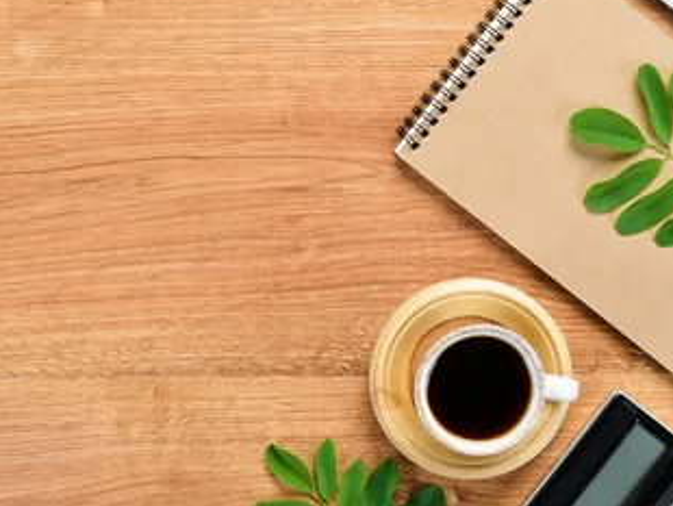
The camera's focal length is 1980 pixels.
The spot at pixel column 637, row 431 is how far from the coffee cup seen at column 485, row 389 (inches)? roughly 3.7 inches
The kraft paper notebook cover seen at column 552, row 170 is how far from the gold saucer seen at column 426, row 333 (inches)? roughly 4.7 inches
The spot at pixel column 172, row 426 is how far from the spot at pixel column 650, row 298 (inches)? roughly 11.4 inches
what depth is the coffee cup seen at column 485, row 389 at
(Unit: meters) roughly 1.136 meters
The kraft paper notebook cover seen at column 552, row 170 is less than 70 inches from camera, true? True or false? true
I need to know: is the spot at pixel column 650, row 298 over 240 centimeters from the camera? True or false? false
